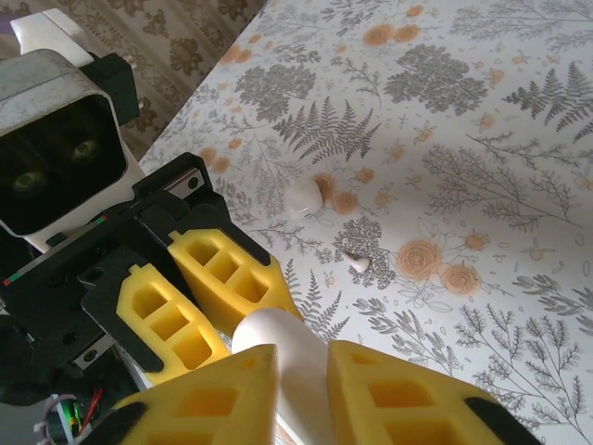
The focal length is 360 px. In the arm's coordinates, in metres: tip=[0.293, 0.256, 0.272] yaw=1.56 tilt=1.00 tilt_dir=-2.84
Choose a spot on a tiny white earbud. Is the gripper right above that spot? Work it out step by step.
Tiny white earbud: pixel (359, 264)
Spot straight below the gripper: (303, 360)
Gap right in the image ≈ -0.053 m (measured in the arm's xy plane; from this camera angle, the point appears right of the landing spot)
Gap up in the image ≈ 0.122 m
Image right, in the arm's axes = (cos(yaw), sin(yaw)) = (cos(1.56), sin(1.56)) = (0.011, 1.000)
Image up, in the arm's axes = (-sin(yaw), cos(yaw)) = (-1.000, 0.011)
Move = gap right × image right + gap up × image up = -0.053 × (0.011, 1.000) + 0.122 × (-1.000, 0.011) = (-0.123, -0.052) m
Target = tip + move = (0.293, 0.256) + (-0.123, -0.052) = (0.170, 0.204) m
Length of the move = √((-0.123)² + (-0.052)²) = 0.134 m
Lined up (within 0.02 m)? 0.134 ≥ 0.02, so no
